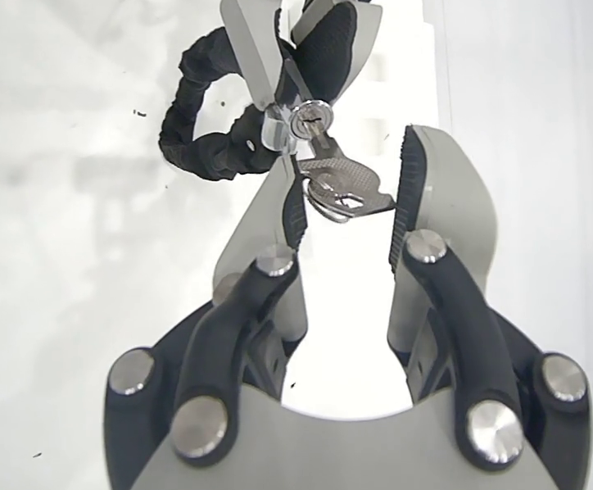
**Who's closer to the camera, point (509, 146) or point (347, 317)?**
point (347, 317)

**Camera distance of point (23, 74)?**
0.363 meters

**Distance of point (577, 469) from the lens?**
0.061 meters

